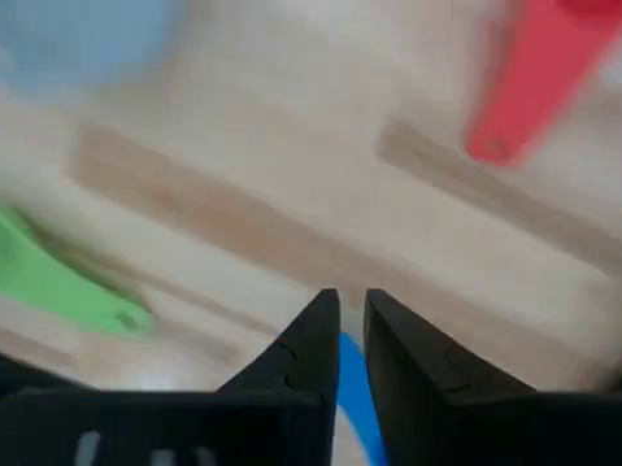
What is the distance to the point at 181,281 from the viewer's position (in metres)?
0.26

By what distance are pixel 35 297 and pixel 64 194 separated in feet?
0.22

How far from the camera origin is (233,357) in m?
0.28

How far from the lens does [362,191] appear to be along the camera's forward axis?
0.24 meters

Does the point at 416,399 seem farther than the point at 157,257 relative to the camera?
No

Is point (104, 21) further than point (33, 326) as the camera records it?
No

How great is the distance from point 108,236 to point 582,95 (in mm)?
276

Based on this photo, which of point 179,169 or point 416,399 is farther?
point 179,169

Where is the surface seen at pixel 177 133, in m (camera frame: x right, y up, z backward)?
(-0.073, 0.054, -0.230)

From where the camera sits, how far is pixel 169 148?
233mm

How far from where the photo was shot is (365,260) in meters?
0.26

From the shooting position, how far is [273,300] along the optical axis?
0.871 ft

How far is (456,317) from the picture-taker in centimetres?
26.7

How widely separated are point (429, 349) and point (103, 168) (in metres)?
0.22

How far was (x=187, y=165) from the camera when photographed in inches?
9.30

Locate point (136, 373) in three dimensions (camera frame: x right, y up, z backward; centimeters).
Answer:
(-12.0, -9.7, -28.8)

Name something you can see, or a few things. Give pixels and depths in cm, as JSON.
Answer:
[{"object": "pink cup", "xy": [548, 65], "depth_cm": 19.6}]

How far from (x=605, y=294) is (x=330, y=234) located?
17.6 cm
